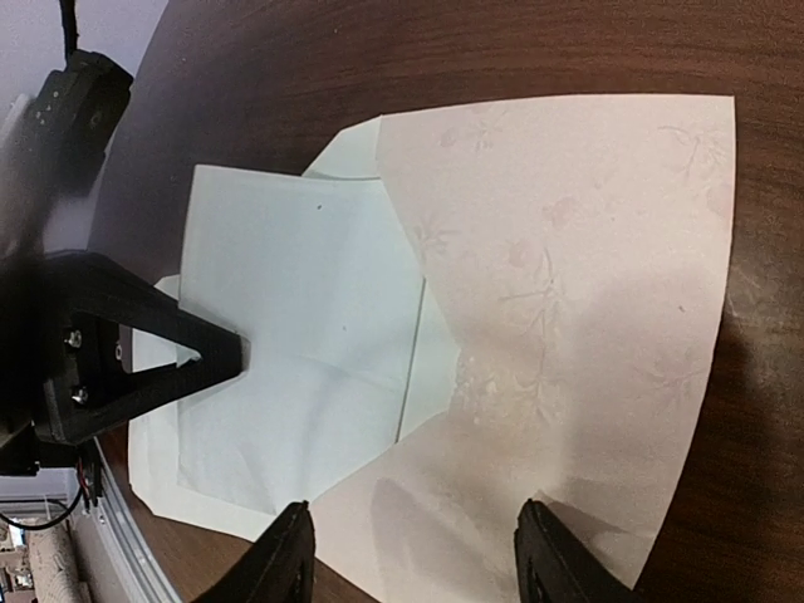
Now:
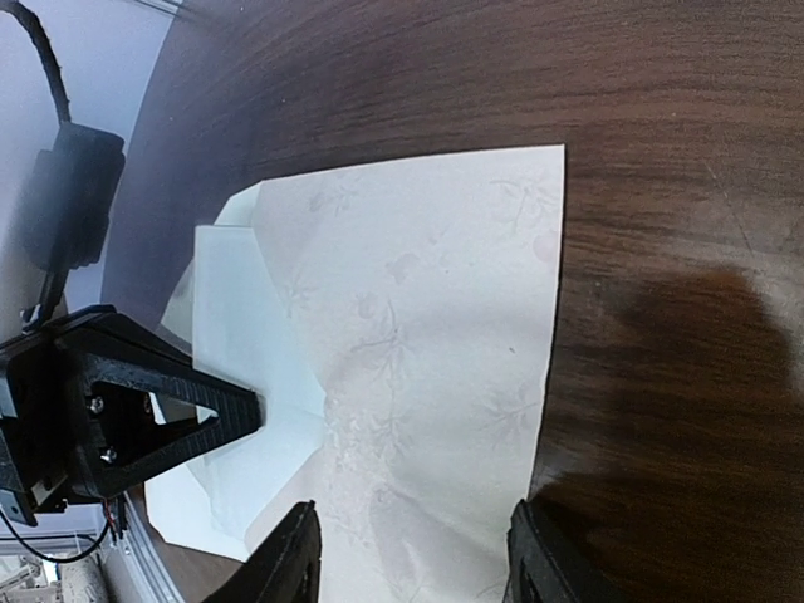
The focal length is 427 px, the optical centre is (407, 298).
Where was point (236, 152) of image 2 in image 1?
[270, 84]
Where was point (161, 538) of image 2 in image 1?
[147, 509]
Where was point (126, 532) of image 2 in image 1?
[101, 499]
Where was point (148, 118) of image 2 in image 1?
[154, 62]
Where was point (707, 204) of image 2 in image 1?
out of view
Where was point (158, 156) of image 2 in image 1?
[166, 97]
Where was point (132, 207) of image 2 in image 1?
[130, 152]
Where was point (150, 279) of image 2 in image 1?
[148, 224]
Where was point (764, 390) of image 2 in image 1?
out of view
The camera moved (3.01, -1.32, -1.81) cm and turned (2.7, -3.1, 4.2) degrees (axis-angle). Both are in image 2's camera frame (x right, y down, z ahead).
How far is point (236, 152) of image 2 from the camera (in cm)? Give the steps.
In image 1: (270, 84)
Lens distortion: too large to triangulate
Depth ≈ 22.5 cm
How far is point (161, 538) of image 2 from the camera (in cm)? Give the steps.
In image 1: (147, 509)
Lens distortion: too large to triangulate
Depth ≈ 28.4 cm
